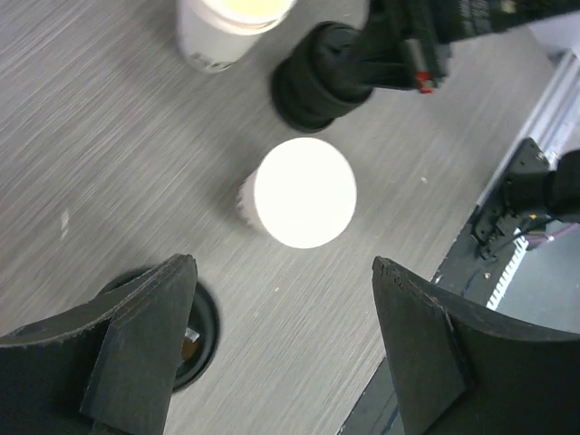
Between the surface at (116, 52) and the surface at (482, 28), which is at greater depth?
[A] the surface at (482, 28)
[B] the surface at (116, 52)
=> [B]
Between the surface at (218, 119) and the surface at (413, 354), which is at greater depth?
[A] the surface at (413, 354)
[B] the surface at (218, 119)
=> [B]
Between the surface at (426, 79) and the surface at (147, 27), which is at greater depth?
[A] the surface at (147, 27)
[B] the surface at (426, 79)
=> [A]
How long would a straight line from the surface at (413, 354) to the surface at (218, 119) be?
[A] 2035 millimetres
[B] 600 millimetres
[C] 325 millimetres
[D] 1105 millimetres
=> [C]
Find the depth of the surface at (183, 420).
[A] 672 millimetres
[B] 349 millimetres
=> [B]
